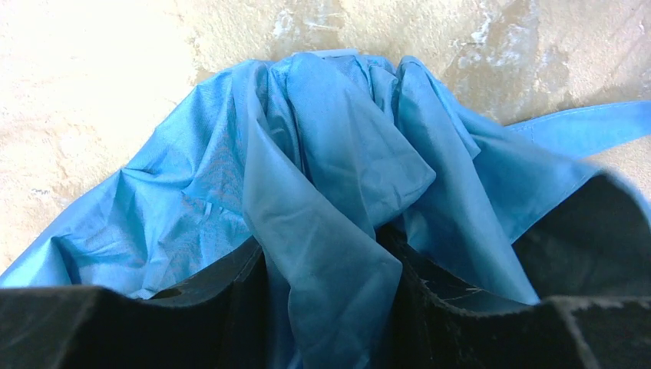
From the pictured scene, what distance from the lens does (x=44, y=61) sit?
0.376 ft

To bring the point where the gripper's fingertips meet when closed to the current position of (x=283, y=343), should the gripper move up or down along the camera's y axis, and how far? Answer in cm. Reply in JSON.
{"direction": "down", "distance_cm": 2.2}

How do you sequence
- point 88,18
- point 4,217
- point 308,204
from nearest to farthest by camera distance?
point 308,204
point 88,18
point 4,217

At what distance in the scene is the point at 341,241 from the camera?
0.277ft

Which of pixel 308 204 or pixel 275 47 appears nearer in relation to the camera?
pixel 308 204

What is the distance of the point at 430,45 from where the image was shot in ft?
0.429

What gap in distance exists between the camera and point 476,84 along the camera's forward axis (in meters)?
0.139

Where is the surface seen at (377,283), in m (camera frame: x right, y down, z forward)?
(0.012, 0.025, 0.088)

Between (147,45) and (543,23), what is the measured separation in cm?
15.3

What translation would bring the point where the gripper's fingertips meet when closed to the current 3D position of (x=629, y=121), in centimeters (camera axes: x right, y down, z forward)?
(13.8, -5.7, 0.3)

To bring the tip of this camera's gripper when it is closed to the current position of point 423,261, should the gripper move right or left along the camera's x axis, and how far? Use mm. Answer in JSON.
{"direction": "right", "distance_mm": 32}

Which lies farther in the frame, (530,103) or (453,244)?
(530,103)

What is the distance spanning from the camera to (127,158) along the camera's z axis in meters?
0.131

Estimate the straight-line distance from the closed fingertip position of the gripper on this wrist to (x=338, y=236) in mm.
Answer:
66

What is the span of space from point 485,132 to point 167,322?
0.122m

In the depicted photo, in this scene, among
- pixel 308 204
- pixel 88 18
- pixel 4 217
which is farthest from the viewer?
pixel 4 217

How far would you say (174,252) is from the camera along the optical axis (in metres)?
0.123

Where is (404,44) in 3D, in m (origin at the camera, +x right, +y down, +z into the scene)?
(0.028, -0.056, 0.129)

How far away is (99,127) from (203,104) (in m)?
0.045

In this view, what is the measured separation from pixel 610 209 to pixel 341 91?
12.1cm

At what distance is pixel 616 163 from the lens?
6.49 inches

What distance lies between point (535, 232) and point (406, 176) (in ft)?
0.249

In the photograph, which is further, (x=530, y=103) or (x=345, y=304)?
(x=530, y=103)

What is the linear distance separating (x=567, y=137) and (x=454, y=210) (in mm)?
84

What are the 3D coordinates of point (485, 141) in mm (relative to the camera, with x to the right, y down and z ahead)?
(59, -18, 127)

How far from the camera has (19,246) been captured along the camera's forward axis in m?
0.138

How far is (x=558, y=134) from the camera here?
5.86 inches
